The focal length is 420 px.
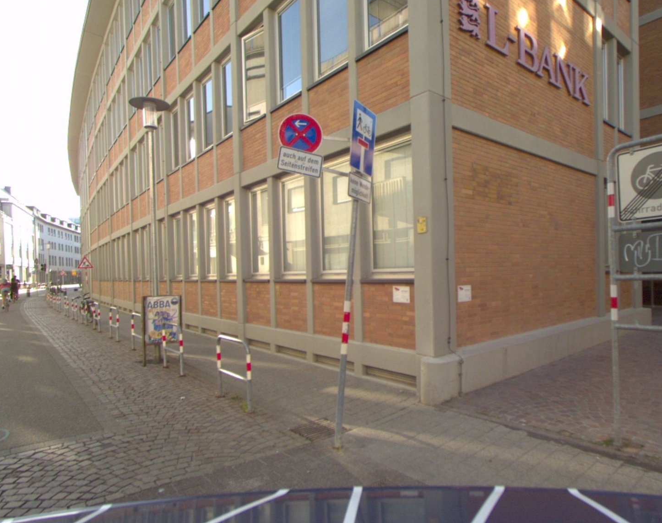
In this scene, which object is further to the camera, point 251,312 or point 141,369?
point 251,312

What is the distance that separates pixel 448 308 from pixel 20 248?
313 feet

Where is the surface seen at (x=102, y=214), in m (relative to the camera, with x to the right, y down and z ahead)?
(-12.77, -2.64, 24.75)

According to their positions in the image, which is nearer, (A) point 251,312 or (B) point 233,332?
(A) point 251,312

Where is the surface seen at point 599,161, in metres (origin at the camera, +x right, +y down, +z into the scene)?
(5.45, -2.00, 8.18)

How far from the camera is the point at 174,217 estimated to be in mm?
12730

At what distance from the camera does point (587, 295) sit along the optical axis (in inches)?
311

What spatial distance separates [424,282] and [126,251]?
17.6m

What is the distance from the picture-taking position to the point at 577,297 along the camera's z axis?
7.73 metres

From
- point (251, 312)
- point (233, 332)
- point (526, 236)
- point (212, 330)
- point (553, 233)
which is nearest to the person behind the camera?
point (526, 236)

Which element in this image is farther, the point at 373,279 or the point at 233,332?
the point at 233,332

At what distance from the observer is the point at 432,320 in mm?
4951

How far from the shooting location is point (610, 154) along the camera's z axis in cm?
874

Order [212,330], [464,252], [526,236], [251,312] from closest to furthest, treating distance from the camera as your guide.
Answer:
[464,252]
[526,236]
[251,312]
[212,330]

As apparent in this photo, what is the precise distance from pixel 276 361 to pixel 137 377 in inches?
93.7

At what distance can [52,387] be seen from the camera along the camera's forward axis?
6.81 metres

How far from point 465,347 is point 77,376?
6671 millimetres

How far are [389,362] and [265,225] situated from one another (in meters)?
4.18

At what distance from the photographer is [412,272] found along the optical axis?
5.11 meters

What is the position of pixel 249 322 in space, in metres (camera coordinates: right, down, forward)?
(-1.67, 1.28, 8.84)

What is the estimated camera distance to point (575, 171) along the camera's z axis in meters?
7.47

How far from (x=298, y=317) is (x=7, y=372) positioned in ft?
17.9

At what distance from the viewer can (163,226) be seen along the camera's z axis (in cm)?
1352
